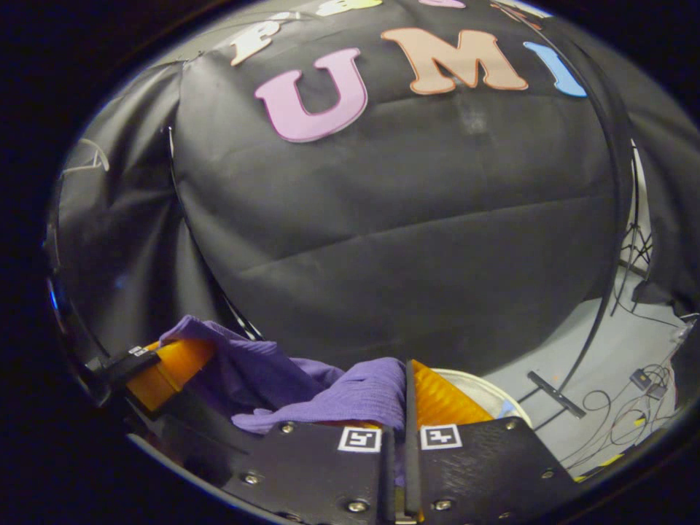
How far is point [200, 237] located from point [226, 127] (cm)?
35
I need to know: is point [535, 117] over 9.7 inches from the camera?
Yes
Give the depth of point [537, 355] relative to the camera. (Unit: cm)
69
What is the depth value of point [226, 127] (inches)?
19
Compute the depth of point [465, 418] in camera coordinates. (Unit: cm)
7
